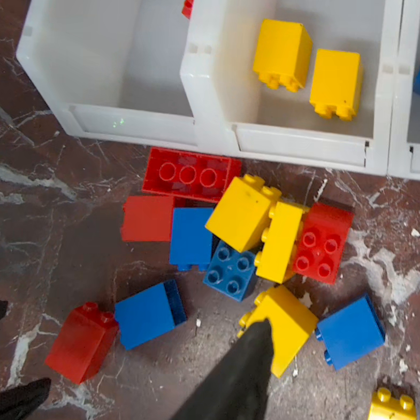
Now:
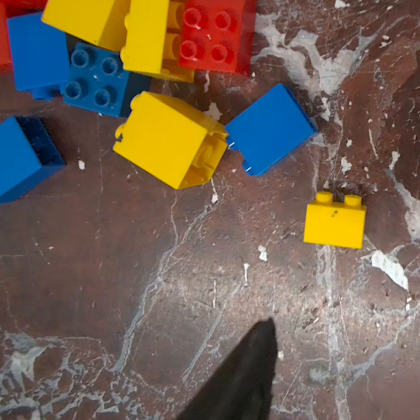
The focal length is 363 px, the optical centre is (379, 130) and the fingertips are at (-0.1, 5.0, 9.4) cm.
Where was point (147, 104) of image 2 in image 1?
[269, 306]
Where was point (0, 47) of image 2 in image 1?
[165, 228]
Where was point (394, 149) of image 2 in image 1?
out of view
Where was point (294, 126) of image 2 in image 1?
[370, 336]
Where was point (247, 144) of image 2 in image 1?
[333, 343]
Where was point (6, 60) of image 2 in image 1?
[166, 238]
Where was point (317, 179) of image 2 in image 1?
[378, 374]
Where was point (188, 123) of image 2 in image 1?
[298, 328]
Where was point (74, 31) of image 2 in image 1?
[226, 239]
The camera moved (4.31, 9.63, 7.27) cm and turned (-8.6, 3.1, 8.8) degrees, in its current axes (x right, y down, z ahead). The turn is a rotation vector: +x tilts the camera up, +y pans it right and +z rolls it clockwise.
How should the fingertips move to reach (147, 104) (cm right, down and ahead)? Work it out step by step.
Match in image 1: (269, 306)
Lens distortion: small, but non-square pixels can throw off triangulation
Depth by eye ≈ 18.1 cm
Right of the camera = (x - centre x) × depth / focal length = (147 - 379) × 18.1 / 363 = -11.6 cm
Down from the camera = (y - centre y) × depth / focal length = (104 - 130) × 18.1 / 363 = -1.3 cm
Offset = (right, down, depth) - fingertips = (-11.6, -1.3, 18.1) - (-0.1, 5.0, 9.4) = (-11.5, -6.3, 8.7) cm
Between the fingers? no
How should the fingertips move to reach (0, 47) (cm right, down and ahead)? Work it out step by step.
Match in image 1: (165, 228)
Lens distortion: small
Without the rotation = (165, 228) rotated by (8.6, -3.1, -8.8) degrees = (160, 206)
Disparity in x = 160 - 0 = 160 px
Pixels from centre = 160 - 379 = -219 px
Depth = (focal length × move right - pixels from centre × move ahead) / disparity = (363 × 4.31 - (-219) × 7.27) / 160 = (1564.53 - (-1592.13)) / 160 = 3156.66 / 160 = 19.7 cm
Right of the camera ≈ -20.6 cm
Down from the camera ≈ -4.3 cm
Offset = (right, down, depth) - fingertips = (-20.6, -4.3, 19.7) - (-0.1, 5.0, 9.4) = (-20.5, -9.3, 10.3) cm
Between the fingers? no
